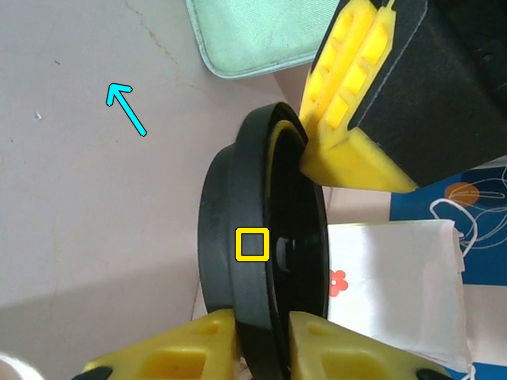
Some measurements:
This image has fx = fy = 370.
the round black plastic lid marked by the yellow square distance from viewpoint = 84 millimeters
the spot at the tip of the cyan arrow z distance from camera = 339 millimeters
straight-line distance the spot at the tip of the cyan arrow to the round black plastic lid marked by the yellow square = 306 millimeters
